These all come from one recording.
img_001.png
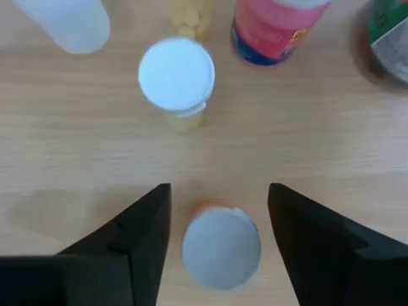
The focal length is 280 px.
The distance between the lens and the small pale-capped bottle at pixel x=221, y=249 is 8.9 centimetres.
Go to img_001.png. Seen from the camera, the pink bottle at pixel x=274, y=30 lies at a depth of 11.7 centimetres.
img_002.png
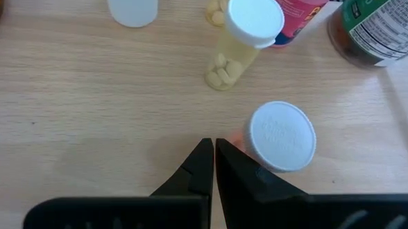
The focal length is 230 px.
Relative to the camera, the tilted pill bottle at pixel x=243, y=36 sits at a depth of 9.6 centimetres.
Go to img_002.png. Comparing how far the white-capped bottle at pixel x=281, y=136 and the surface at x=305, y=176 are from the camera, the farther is the surface at x=305, y=176.
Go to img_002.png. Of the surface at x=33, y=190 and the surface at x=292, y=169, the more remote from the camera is the surface at x=33, y=190.
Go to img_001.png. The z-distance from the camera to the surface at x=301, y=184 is 15.3 centimetres.
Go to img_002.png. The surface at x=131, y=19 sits 14.5 centimetres from the camera.
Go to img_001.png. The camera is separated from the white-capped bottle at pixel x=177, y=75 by 9.5 centimetres.
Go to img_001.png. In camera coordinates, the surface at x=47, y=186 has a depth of 14.8 centimetres.
